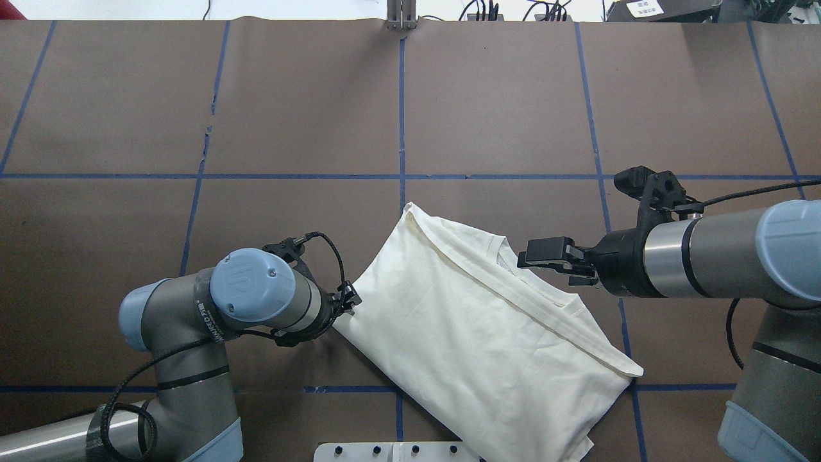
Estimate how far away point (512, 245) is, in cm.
84.7
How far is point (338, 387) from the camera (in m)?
0.759
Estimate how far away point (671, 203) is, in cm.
47.5
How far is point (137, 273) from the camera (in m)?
0.822
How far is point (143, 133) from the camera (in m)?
0.933
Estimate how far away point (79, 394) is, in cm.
74.6
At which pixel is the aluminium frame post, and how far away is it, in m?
(401, 14), 0.990 m
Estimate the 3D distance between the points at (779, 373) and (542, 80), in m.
0.746
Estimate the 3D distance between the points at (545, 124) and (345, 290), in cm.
55.7
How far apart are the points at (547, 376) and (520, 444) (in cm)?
11.7
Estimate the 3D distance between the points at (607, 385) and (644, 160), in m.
0.461
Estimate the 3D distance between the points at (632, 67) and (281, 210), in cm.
82.0
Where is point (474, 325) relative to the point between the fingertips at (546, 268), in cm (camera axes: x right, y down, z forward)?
-7.2, 11.5, 17.8
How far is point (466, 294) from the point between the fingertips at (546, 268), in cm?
22.6
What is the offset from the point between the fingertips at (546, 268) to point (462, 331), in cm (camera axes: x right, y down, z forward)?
-9.4, 12.4, 17.0
